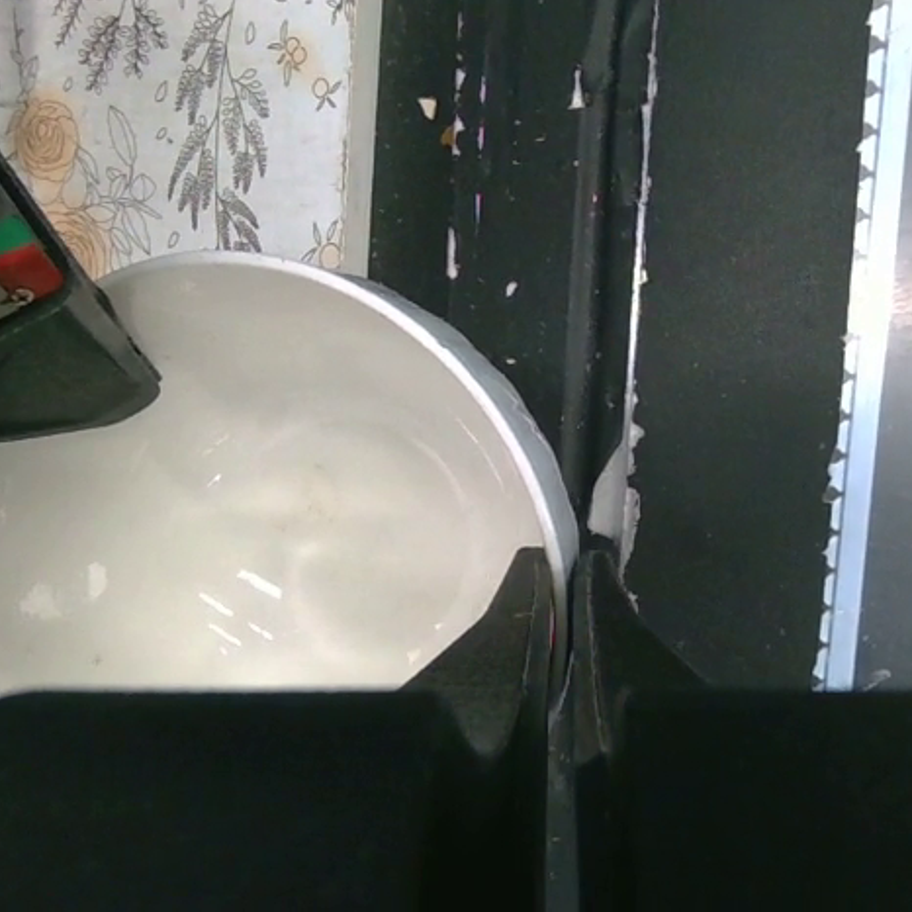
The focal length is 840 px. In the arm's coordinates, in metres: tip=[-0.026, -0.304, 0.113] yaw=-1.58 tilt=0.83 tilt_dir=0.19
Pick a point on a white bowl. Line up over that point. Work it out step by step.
White bowl: at (259, 539)
Where the gripper would land: (645, 493)
Gap right in the image ~ -0.079 m
Gap up in the image ~ -0.005 m
Image right, in the arm's axes = (cos(yaw), sin(yaw)) = (cos(-1.58), sin(-1.58)) = (-0.009, -1.000)
Image up, in the arm's axes = (-sin(yaw), cos(yaw)) = (1.000, -0.009)
Move = gap right * image right + gap up * image up = -0.079 * (-0.009, -1.000) + (-0.005) * (1.000, -0.009) = (-0.004, 0.079) m
New position = tip + move = (-0.026, -0.304) + (-0.004, 0.079) = (-0.030, -0.225) m
Length of the move = sqrt((-0.004)**2 + 0.079**2) = 0.079 m
Already lined up (within 0.02 m)? 0.079 >= 0.02, so no
